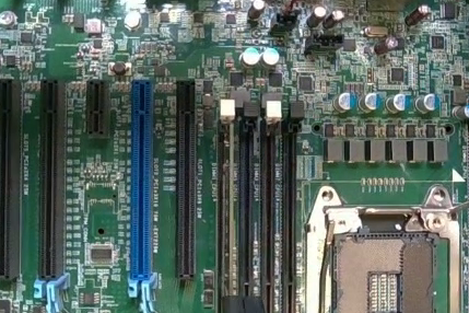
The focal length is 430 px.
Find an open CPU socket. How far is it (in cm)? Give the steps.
Location: (385, 285)
Edge pixels: (305, 282), (459, 281)
Size in the image = sqrt((459 - 305)**2 + (282 - 281)**2) = 154 px
Physical size ~ 7.8 cm
Depth = focal length * physical size / size in the image = 430 * 7.8 / 154 = 21.8 cm
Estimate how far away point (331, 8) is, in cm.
21.2
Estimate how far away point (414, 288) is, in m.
0.21
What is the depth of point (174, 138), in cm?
20.6
